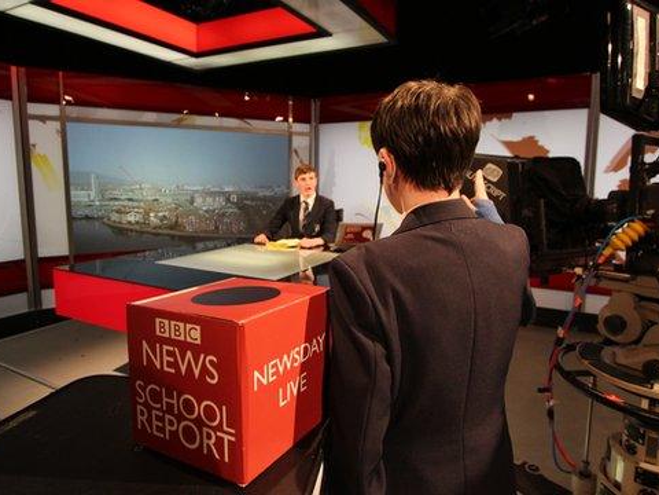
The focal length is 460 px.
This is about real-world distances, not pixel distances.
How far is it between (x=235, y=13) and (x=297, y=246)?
2.68 metres

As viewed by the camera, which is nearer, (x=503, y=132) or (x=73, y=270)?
(x=73, y=270)

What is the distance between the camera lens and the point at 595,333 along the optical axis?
4.38 metres

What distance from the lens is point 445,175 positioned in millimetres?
865

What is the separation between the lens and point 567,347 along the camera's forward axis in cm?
163

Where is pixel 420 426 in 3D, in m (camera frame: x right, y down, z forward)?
(0.17, 0.33, 0.85)

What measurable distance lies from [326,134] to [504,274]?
5.40 m

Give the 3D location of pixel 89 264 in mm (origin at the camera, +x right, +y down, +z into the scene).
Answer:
(-1299, 93, 2500)

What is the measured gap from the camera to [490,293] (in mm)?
854

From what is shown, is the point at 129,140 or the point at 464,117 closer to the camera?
the point at 464,117

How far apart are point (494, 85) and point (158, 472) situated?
16.4 ft

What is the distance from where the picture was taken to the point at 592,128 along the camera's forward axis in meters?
4.35

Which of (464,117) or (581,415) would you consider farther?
(581,415)

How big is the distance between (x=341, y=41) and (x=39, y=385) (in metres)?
3.34

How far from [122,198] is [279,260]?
8.92 ft

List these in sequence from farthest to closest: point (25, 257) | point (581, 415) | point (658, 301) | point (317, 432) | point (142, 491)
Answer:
point (25, 257), point (581, 415), point (658, 301), point (317, 432), point (142, 491)

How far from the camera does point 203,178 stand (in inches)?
208

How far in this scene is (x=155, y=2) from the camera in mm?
4363

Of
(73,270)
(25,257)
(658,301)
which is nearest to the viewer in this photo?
(658,301)

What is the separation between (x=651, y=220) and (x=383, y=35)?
2944mm

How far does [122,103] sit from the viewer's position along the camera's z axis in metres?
4.61

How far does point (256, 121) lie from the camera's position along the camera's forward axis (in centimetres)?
556

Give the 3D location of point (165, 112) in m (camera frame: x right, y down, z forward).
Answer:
(-1.74, -1.43, 4.88)
